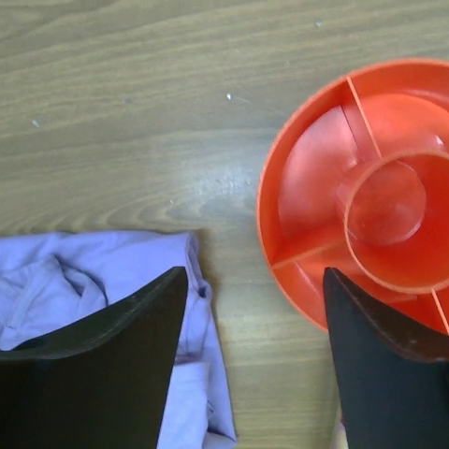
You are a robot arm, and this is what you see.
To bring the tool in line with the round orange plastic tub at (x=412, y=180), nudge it right.
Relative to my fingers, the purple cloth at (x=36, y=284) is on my left.
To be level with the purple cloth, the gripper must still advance 6.3 centimeters.
